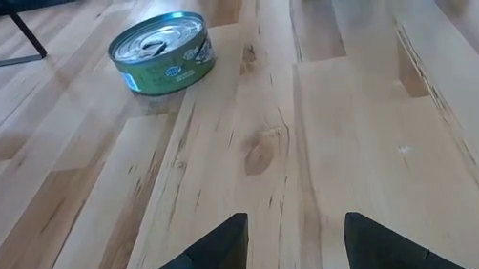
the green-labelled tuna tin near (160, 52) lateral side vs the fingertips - Left.
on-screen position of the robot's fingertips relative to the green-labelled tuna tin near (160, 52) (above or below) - Below.
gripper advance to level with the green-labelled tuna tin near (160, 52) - 0.162 meters.
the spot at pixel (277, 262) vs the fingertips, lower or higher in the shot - Lower.
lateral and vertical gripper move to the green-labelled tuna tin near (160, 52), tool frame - 0.098 meters left; 0.063 meters up.
